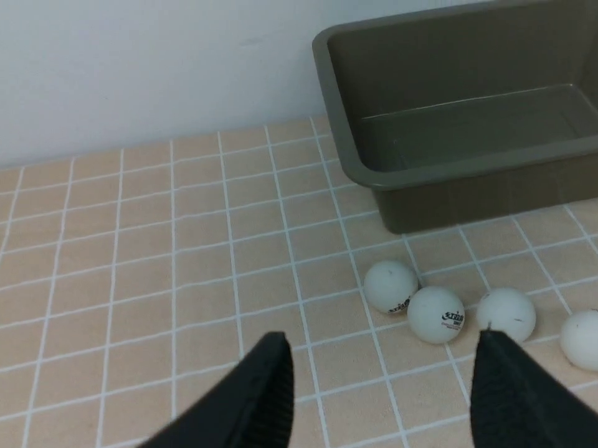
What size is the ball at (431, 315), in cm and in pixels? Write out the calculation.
Physical span: about 3.9 cm
Endpoints: (407, 315), (465, 315)
Span in pixels = 465 - 407 = 58 px
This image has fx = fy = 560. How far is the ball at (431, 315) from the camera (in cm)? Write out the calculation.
Distance from the camera = focal length * physical span / span in pixels = 560 * 3.9 / 58 = 37.7 cm
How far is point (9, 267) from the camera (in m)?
0.470
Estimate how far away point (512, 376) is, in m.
0.094
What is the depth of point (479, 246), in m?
0.462
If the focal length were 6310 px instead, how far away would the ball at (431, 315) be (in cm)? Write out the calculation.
Distance from the camera = focal length * physical span / span in pixels = 6310 * 3.9 / 58 = 424.3 cm
